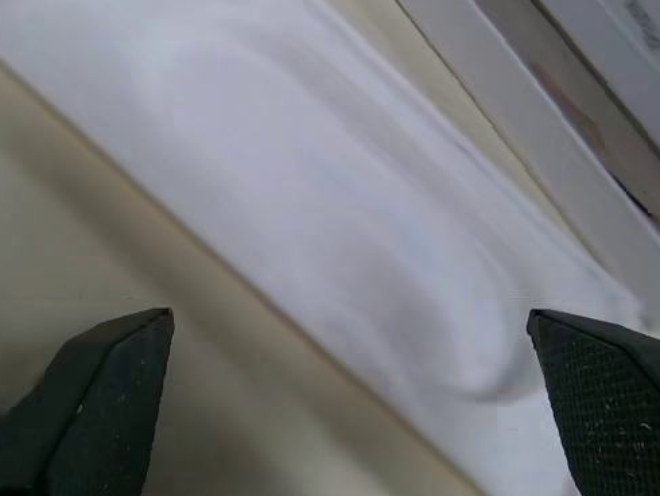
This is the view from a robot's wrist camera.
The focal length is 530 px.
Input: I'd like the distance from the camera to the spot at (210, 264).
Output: 12.0 centimetres
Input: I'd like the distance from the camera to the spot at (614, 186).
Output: 19.0 centimetres
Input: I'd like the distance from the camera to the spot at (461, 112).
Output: 19.6 centimetres
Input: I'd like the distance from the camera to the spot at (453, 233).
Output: 16.2 centimetres
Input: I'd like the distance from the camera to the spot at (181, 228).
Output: 12.0 centimetres
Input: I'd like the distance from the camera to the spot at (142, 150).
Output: 12.4 centimetres
